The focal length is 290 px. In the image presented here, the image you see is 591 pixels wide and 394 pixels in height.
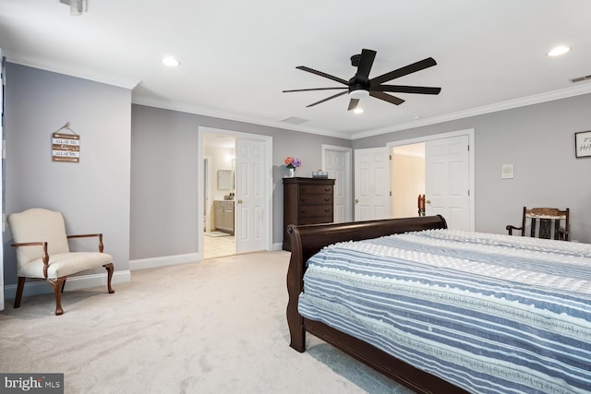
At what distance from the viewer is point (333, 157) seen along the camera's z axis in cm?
670

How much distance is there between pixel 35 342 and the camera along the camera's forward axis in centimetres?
209

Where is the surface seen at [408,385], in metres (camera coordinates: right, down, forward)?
(0.53, 0.88, 1.37)

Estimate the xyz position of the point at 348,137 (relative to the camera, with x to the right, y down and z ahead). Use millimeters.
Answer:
(1231, -1392, 6816)

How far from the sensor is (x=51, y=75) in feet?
10.5

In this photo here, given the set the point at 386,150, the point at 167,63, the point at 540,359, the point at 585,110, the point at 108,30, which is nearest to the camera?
the point at 540,359

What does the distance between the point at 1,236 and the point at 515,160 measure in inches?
242

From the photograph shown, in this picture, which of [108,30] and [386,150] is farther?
[386,150]

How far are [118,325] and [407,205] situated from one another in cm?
662

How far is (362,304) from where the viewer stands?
5.01 feet

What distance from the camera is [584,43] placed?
2727 mm

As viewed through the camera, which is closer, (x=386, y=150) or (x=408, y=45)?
(x=408, y=45)

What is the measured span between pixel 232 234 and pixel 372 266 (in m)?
6.62

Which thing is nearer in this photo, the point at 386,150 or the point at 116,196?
the point at 116,196

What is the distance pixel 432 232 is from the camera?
108 inches

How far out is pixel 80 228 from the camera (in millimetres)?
3328

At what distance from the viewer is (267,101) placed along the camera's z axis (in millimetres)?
4410

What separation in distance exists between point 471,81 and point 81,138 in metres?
4.66

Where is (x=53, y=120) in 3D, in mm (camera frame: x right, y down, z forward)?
(-2625, -830, 3184)

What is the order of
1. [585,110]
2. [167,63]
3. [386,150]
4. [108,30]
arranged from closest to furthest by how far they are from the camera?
[108,30]
[167,63]
[585,110]
[386,150]

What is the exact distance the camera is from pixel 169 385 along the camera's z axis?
164 cm

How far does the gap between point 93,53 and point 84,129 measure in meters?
0.85

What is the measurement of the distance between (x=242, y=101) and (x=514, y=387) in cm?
429
